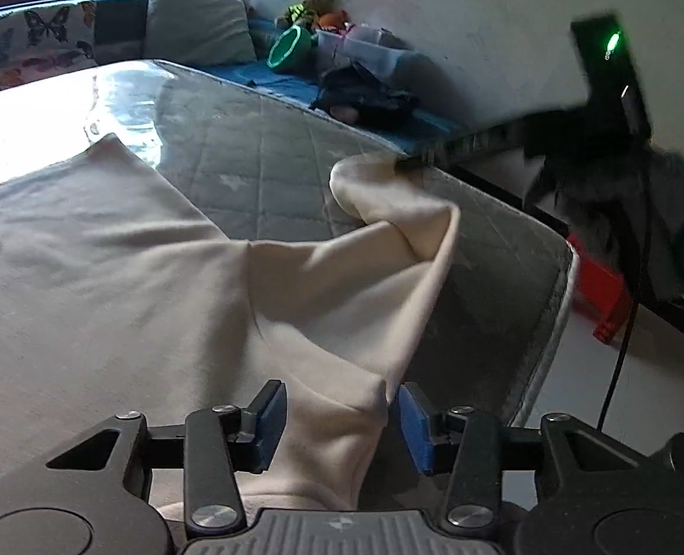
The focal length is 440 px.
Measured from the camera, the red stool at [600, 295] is 149.1 cm away.
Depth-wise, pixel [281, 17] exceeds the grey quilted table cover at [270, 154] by 164.0 cm.
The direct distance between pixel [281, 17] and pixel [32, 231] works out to 226.5 cm.
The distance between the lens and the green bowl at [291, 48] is 181.9 cm.
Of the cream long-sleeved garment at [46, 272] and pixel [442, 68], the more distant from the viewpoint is pixel [442, 68].
